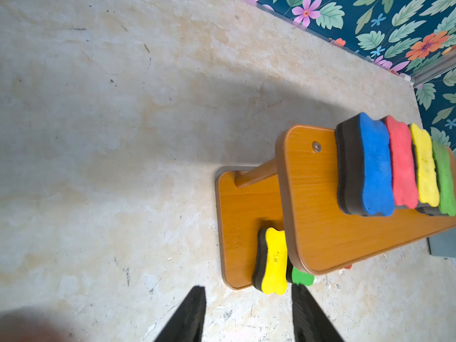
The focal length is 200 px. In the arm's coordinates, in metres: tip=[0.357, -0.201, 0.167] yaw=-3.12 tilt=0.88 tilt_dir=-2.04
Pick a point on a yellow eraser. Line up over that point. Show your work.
Yellow eraser: pixel (274, 261)
Spot straight below the gripper: (185, 264)
Offset right in the image: about 0.099 m
Offset up in the image: about 0.000 m
Image right, in the arm's axes = (cos(yaw), sin(yaw)) = (cos(-3.12), sin(-3.12)) = (-1.000, -0.022)
Image up, in the arm's axes = (-sin(yaw), cos(yaw)) = (0.022, -1.000)
Move = offset right * image right + offset up * image up = 0.099 * (-1.000, -0.022) + 0.000 * (0.022, -1.000) = (-0.099, -0.002) m
New position = tip + move = (0.357, -0.201) + (-0.099, -0.002) = (0.258, -0.203) m
Length of the move = sqrt((-0.099)^2 + (-0.002)^2) = 0.099 m
Already lined up (within 0.02 m)? 0.099 >= 0.02, so no
